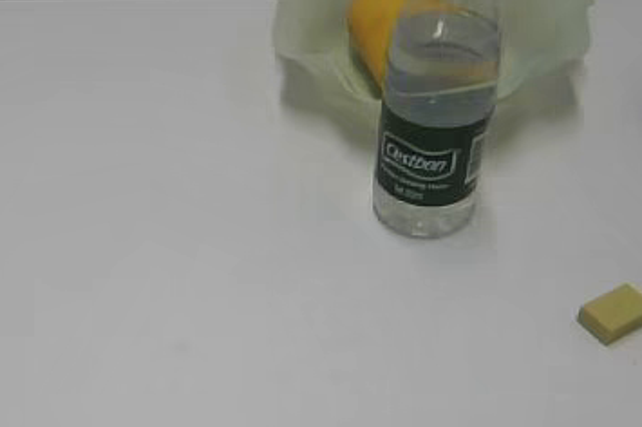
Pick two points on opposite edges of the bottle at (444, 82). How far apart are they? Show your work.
True size ~ 5.6 cm
Endpoints: (385, 76), (496, 88)
Apparent size = sqrt((496 - 385)**2 + (88 - 76)**2) = 112 px
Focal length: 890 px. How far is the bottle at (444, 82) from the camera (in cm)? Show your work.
Distance = focal length * true size / apparent size = 890 * 5.6 / 112 = 44.5 cm
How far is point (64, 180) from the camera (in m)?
0.542
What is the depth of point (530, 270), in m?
0.486
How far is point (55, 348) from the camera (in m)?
0.453
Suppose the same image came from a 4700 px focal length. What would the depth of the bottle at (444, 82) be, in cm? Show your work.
Distance = focal length * true size / apparent size = 4700 * 5.6 / 112 = 235.0 cm
